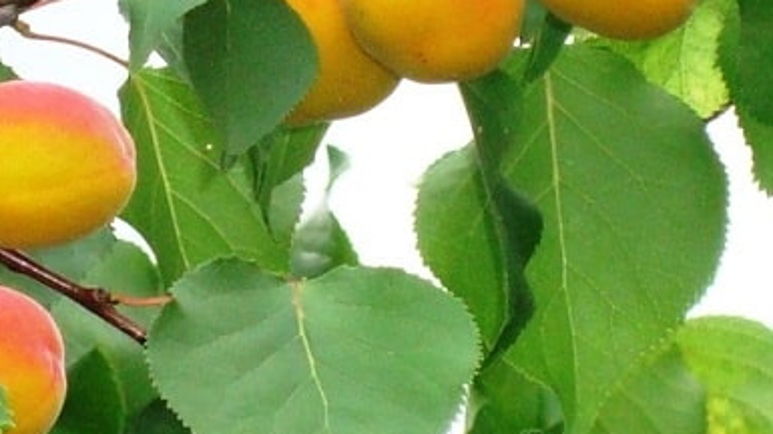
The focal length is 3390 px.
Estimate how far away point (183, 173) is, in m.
0.930
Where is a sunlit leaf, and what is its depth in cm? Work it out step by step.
Pixel: (316, 374)
Opposite edges: (147, 346), (460, 398)
Apparent size = √((460 - 147)² + (398 - 346)²) = 317 px
Physical size ≈ 6.8 cm
Distance = focal length × physical size / apparent size = 3390 × 6.8 / 317 = 72.7 cm
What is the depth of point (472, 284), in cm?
94.0
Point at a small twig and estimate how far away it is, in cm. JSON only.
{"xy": [27, 266], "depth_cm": 77.3}
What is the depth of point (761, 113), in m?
0.901
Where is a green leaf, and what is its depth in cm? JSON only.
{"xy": [609, 228], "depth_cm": 90.6}
